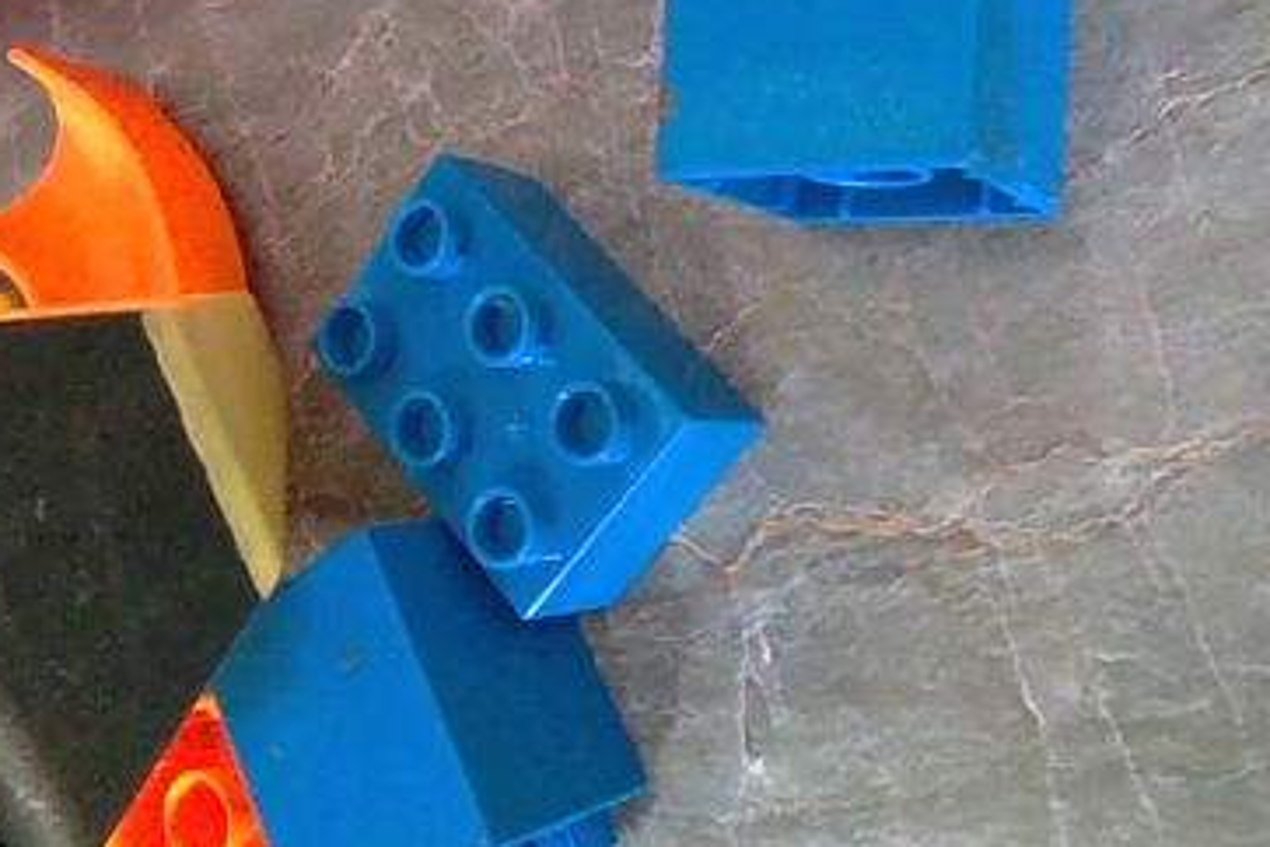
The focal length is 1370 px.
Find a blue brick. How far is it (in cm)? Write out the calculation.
Pixel: (435, 754)
Opposite edges: (256, 797), (585, 649)
Size in the image = √((585 − 256)² + (797 − 649)²) = 361 px
Actual size ≈ 4.2 cm
Distance = focal length × actual size ÷ size in the image = 1370 × 4.2 ÷ 361 = 15.9 cm
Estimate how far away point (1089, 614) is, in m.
0.142
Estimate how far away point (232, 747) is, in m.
0.178
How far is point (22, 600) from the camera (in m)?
0.132
